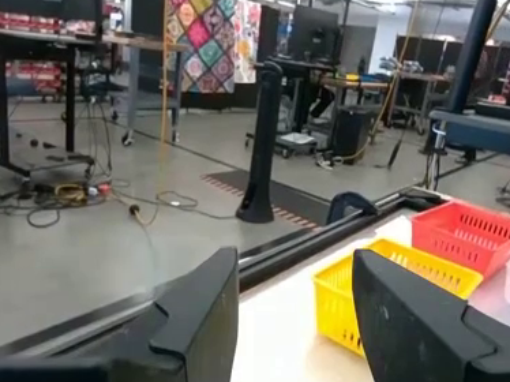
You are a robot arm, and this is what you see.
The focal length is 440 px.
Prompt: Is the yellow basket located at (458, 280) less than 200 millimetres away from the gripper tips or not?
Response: Nope

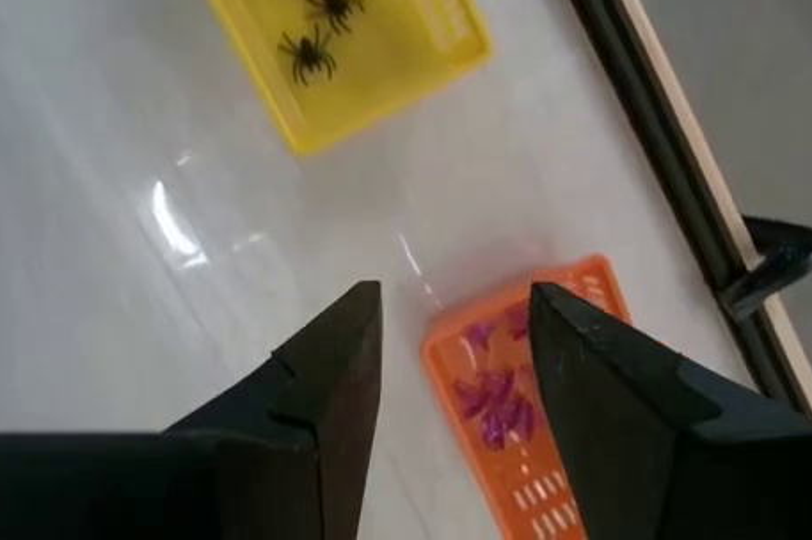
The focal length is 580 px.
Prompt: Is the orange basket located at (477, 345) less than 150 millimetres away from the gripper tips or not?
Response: Nope

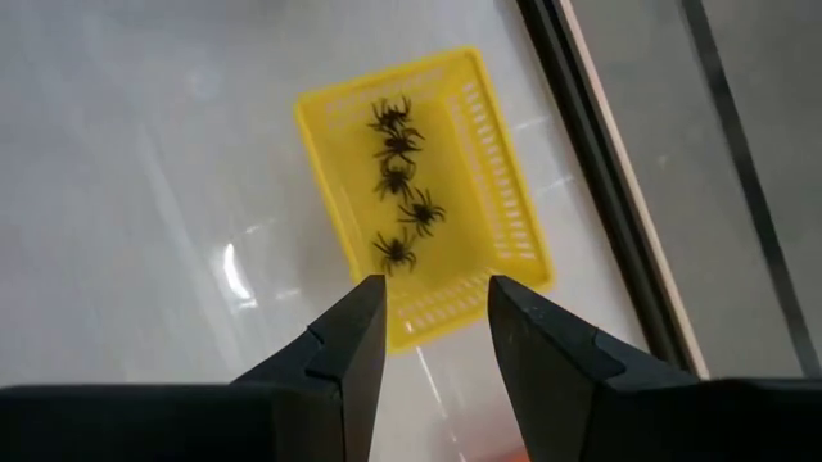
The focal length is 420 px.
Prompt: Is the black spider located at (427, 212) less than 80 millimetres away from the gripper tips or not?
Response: Nope

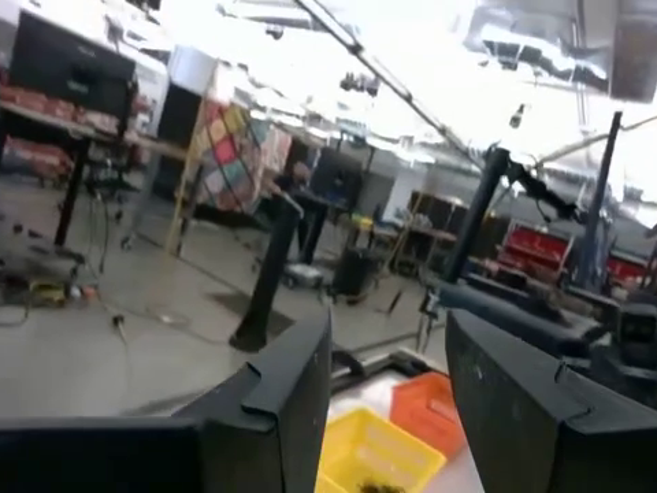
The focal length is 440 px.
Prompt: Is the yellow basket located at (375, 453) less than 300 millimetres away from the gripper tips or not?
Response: Nope

